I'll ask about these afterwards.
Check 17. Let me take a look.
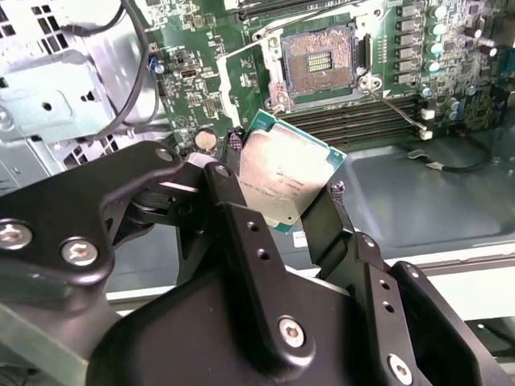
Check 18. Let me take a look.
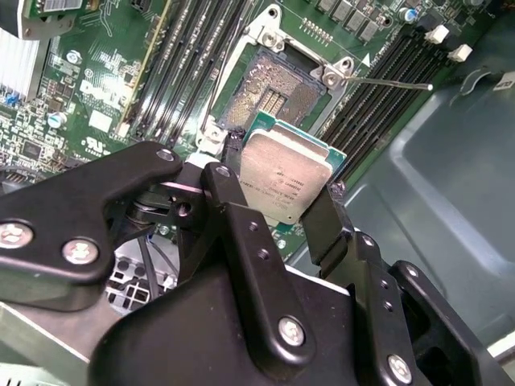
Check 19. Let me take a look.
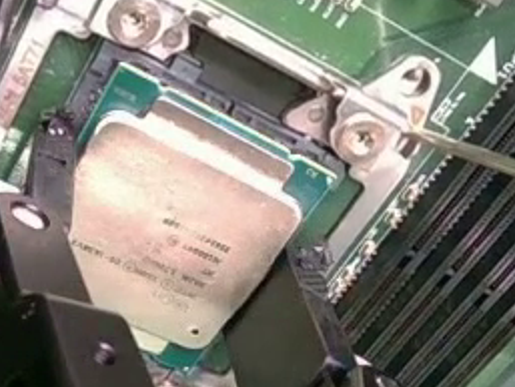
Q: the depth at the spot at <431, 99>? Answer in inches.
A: Looks like 6.0 inches.
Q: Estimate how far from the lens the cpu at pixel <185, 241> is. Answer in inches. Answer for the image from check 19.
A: Maybe 5.8 inches.
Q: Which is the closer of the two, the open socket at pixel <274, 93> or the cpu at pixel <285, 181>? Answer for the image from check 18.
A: The cpu, by the look of it.
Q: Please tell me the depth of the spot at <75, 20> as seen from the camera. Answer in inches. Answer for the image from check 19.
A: Approximately 5.3 inches.
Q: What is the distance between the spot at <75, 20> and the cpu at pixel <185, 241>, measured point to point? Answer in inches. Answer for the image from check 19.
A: It's about 1.7 inches.
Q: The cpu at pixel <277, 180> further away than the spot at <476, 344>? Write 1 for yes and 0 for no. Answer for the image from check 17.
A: 1
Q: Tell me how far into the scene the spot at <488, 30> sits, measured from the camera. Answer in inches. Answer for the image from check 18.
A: Around 7.7 inches.
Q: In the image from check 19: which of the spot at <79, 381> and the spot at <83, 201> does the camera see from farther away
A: Probably the spot at <83, 201>.
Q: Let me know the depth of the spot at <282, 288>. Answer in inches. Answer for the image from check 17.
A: 2.9 inches or so.
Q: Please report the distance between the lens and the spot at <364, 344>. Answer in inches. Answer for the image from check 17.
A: 3.0 inches from the camera.
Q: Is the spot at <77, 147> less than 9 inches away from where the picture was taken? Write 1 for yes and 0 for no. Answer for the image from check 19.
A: 1
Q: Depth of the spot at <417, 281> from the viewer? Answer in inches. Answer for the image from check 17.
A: About 4.3 inches from the camera.
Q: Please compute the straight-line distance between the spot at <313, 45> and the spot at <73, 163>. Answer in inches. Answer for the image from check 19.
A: ~1.8 inches
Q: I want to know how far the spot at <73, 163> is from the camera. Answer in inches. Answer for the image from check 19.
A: I'd estimate 5.2 inches.
